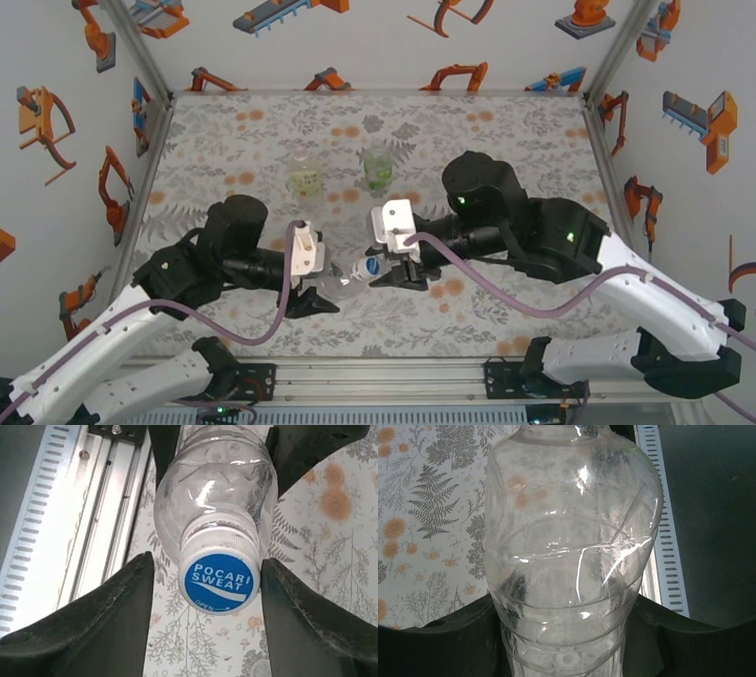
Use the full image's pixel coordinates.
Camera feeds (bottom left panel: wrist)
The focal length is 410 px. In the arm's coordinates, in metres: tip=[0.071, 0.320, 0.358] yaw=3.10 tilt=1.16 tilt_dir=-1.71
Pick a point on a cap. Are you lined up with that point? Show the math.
Cap: at (219, 577)
Where the gripper would land if it went straight down: (206, 565)
Gap right in the picture ≈ 0.004 m
Gap up in the picture ≈ -0.005 m
Picture right, in the arm's axes = (cos(yaw), sin(yaw)) = (cos(3.10), sin(3.10)) = (-0.999, 0.042)
Picture up, in the arm's axes = (-sin(yaw), cos(yaw)) = (-0.042, -0.999)
Move = gap right × picture right + gap up × picture up = 0.004 × (-0.999, 0.042) + (-0.005) × (-0.042, -0.999) = (-0.004, 0.005) m
Target = tip + move = (0.071, 0.320) + (-0.004, 0.005) = (0.067, 0.325) m
Length of the move = √((-0.004)² + 0.005²) = 0.006 m
Lined up (within 0.02 m)? 0.006 < 0.02, so yes
